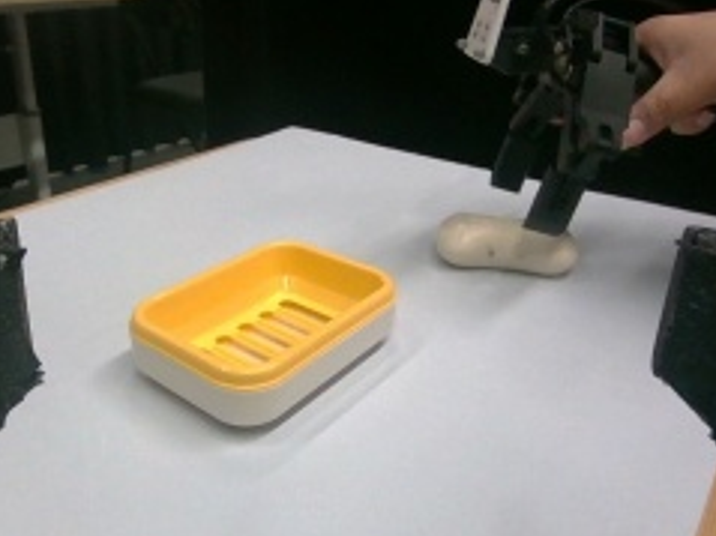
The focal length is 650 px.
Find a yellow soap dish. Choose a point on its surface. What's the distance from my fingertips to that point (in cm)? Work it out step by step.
Where the fingertips would meet: pixel (337, 268), depth: about 11.4 cm
Yellow soap dish: pixel (247, 336), depth: about 35.5 cm
Forward = object depth - fingertip depth = 35.5 - 11.4 = 24.1 cm
Right of the fingertips: about -2.9 cm
Down from the fingertips: about 5.3 cm
Straight-line distance = sqrt(forward^2 + right^2 + down^2) = sqrt(24.1^2 + (-2.9)^2 + 5.3^2) = 24.8 cm
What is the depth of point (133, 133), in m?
2.725
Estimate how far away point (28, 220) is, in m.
0.537
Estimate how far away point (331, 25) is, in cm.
118.8
